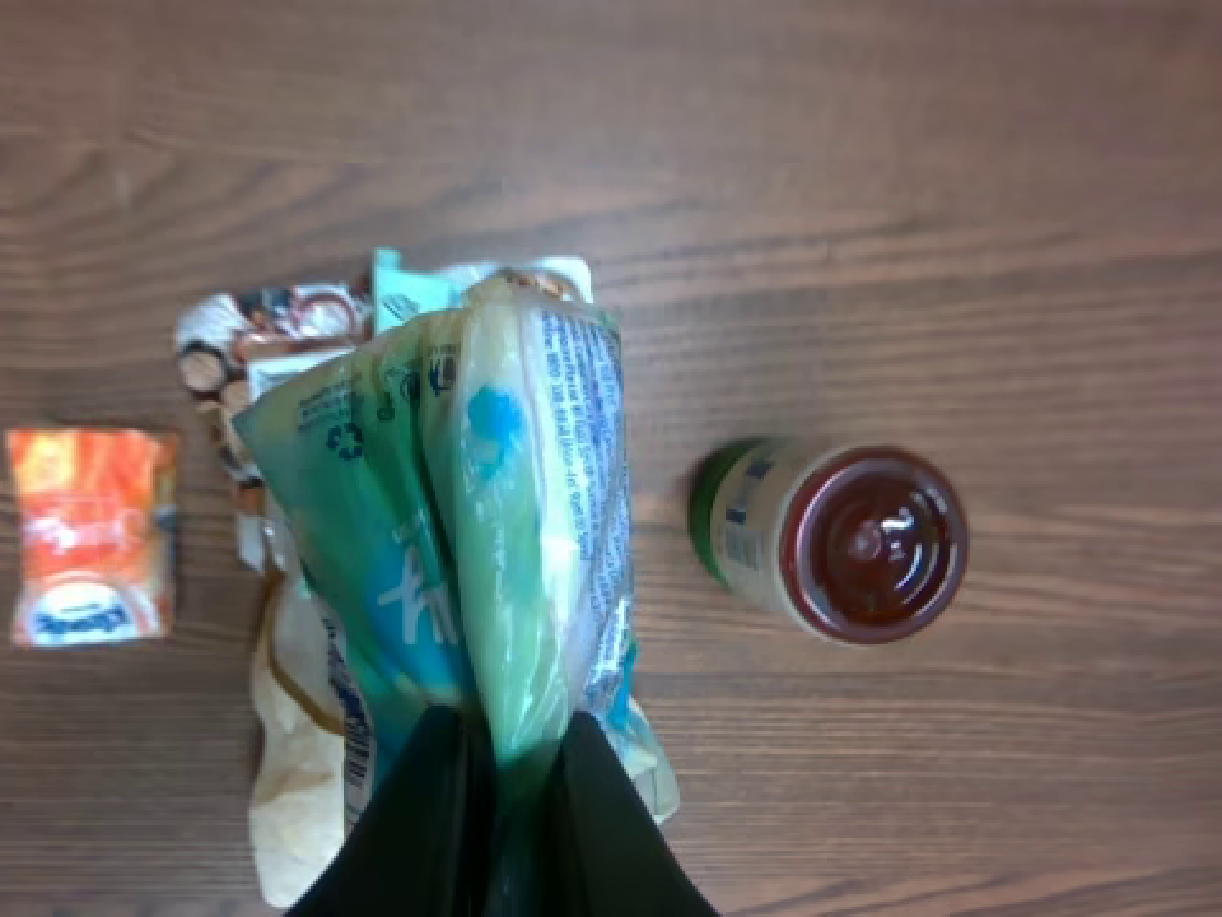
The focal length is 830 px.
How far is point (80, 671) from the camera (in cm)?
30.6
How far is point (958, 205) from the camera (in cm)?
34.5
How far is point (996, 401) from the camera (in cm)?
35.2
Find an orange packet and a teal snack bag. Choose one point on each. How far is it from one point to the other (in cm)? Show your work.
Orange packet: at (90, 472), depth ≈ 27.5 cm
Teal snack bag: at (436, 447), depth ≈ 9.5 cm
Difference across the image ≈ 13.1 cm
Depth difference = 27.5 − 9.5 = 18.0 cm
Distance = √(difference across the image² + depth difference²) = √(13.1² + 18.0²) = 22.3 cm
